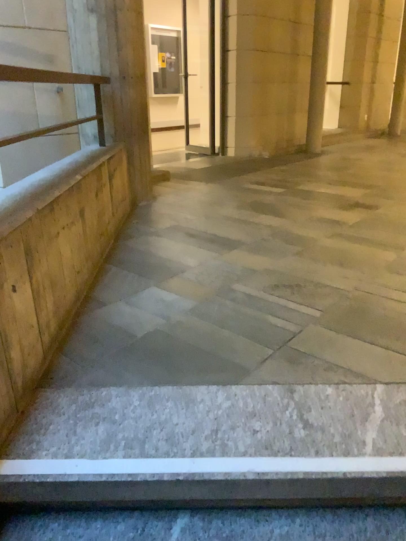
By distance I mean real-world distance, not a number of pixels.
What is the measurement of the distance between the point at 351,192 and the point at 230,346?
286 cm

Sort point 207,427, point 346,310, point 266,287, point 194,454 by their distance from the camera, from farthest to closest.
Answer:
point 266,287 → point 346,310 → point 207,427 → point 194,454

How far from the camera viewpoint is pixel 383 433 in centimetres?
121

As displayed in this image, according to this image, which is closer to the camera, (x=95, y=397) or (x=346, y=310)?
(x=95, y=397)

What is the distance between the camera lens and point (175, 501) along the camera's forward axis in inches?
46.1

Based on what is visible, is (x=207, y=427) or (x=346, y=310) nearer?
(x=207, y=427)

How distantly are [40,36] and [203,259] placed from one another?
8.29 ft

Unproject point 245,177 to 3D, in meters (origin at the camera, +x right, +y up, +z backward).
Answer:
(0.45, 0.92, -4.72)

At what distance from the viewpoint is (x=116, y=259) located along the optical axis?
8.02 feet

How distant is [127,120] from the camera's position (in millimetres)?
3307

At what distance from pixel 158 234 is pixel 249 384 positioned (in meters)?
1.58

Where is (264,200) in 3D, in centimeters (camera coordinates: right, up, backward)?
(51, 53, -371)

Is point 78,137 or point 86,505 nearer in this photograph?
point 86,505

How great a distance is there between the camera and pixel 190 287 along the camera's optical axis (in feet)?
6.91

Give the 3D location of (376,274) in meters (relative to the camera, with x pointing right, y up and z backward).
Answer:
(0.88, -0.05, -2.26)

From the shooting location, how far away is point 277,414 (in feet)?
4.24

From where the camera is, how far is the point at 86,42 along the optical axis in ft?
10.3

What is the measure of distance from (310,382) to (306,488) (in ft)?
1.23

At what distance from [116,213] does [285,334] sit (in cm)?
154

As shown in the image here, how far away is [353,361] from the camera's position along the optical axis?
154 cm

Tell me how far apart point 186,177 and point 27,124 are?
62.7 inches

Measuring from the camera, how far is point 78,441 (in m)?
1.21

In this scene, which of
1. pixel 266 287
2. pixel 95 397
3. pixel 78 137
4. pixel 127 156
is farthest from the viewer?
pixel 78 137
